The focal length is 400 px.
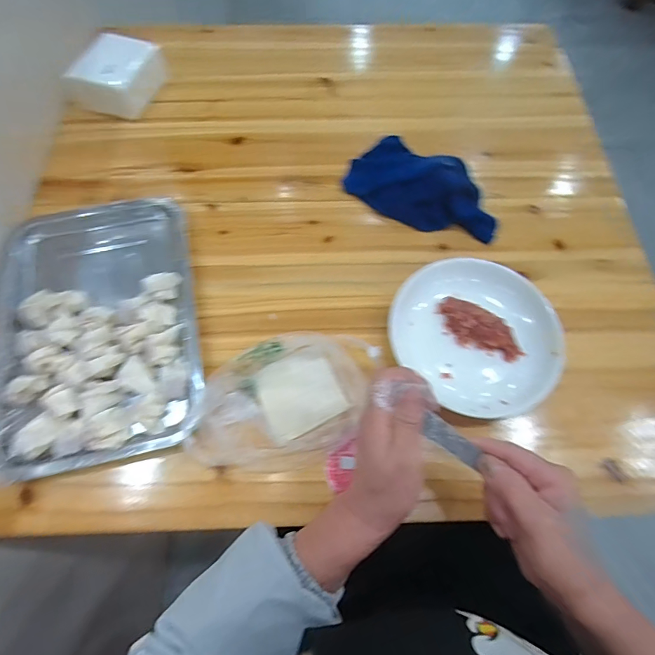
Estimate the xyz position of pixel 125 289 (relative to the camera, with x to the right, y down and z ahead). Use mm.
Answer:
(-234, -43, 466)

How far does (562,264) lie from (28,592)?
770 millimetres

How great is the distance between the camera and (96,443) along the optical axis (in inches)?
15.00

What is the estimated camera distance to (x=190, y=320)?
43.4 centimetres

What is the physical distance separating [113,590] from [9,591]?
0.887 ft

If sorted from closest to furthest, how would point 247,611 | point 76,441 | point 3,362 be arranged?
1. point 247,611
2. point 76,441
3. point 3,362

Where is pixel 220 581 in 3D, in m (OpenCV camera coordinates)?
(-0.078, 0.186, 0.295)

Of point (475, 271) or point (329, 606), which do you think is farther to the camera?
point (475, 271)

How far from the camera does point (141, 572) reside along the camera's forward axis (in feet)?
2.53

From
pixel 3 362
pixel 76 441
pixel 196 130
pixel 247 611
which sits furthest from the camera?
pixel 196 130

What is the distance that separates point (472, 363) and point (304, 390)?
18.0cm

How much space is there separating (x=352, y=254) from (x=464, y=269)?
5.23 inches

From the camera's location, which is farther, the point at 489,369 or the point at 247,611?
the point at 489,369

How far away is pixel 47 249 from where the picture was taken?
1.534 feet

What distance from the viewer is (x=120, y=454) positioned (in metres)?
0.38

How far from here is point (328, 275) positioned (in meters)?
0.48

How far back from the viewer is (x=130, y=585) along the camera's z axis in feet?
2.41

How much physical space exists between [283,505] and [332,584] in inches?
3.81

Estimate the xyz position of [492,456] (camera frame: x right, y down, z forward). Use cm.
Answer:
(12.6, 9.9, 30.7)

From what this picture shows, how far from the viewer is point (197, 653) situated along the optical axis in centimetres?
26.8

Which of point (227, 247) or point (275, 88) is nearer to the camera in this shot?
point (227, 247)

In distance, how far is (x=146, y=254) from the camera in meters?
0.47

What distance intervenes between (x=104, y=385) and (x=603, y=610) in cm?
45.0
